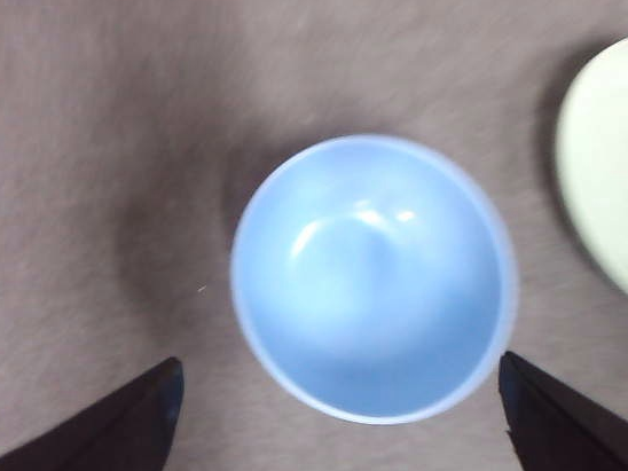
| pixel 211,293 depth (from camera) | 27.9 centimeters |
| 3D dist pixel 211,293 to pixel 219,296 | 0.4 centimeters |
| pixel 469,273–pixel 612,276 distance | 8.8 centimeters |
| pixel 292,408 range from camera | 27.5 centimeters |
| pixel 50,392 to pixel 292,408 straight line | 11.8 centimeters |
